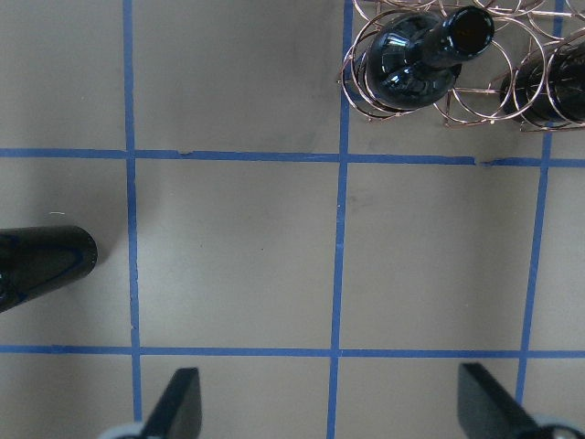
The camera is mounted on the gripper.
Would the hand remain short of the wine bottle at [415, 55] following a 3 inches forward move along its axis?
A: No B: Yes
B: Yes
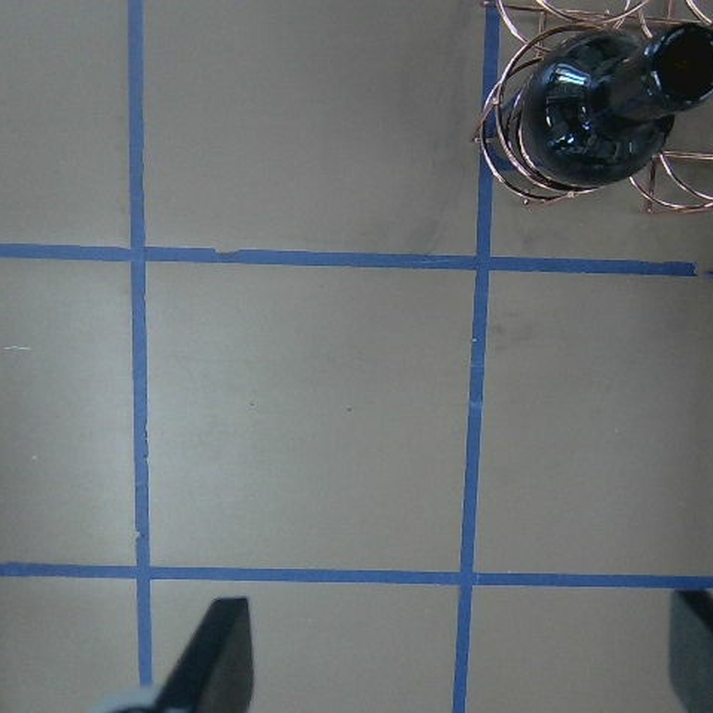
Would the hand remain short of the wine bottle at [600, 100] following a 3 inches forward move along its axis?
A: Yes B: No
A: Yes
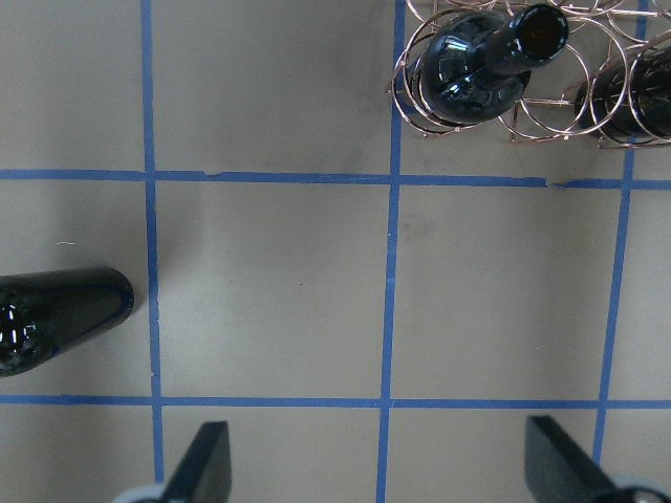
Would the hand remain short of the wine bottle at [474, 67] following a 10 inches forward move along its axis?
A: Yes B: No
B: No
